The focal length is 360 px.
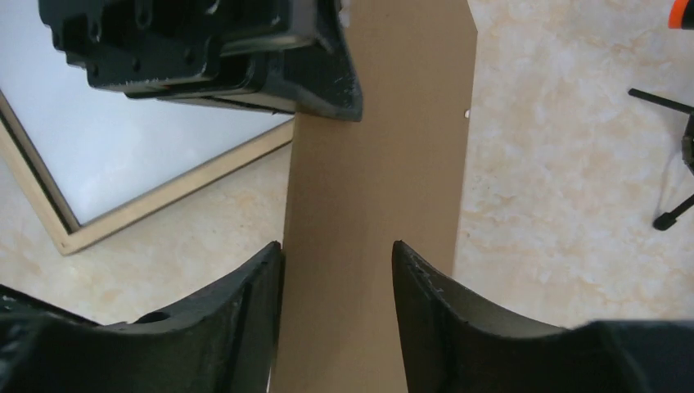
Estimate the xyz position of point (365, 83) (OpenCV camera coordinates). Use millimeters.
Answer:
(8, -53, 163)

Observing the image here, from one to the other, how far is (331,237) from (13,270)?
0.388 m

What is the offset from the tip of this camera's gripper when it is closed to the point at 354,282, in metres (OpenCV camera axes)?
(0.007, 0.017, 0.013)

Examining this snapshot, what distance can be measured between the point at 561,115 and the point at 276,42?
438 millimetres

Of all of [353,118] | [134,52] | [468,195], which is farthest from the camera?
[468,195]

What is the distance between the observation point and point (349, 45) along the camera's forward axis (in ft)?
0.493

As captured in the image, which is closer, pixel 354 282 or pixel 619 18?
pixel 354 282

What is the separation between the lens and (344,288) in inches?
6.09

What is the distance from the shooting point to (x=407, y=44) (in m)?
0.205

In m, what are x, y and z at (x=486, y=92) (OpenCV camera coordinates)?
(0.158, -0.120, 0.399)

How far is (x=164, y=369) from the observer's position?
0.050 metres

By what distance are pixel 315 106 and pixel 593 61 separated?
444mm

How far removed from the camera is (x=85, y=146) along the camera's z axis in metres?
0.349

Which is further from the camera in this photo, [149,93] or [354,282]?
[354,282]

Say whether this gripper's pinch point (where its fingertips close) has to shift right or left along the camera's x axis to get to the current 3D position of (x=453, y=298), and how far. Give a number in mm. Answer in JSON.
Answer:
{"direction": "right", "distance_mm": 30}

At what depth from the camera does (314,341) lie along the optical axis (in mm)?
138

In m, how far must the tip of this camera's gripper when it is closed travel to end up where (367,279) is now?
0.033

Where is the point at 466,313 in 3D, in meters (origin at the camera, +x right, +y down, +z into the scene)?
(0.025, 0.025, 0.076)

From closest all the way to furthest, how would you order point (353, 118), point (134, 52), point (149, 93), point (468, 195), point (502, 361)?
point (502, 361) < point (134, 52) < point (149, 93) < point (353, 118) < point (468, 195)

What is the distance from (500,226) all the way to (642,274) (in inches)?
7.61

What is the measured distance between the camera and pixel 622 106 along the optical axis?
418mm

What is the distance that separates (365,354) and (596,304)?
382 mm

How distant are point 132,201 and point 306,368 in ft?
1.005

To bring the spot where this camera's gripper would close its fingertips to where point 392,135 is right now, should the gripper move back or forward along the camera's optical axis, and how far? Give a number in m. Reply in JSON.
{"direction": "forward", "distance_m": 0.041}

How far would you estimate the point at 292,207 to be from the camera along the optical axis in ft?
0.416

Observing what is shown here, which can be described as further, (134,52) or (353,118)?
(353,118)

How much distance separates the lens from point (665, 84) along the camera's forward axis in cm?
42.3
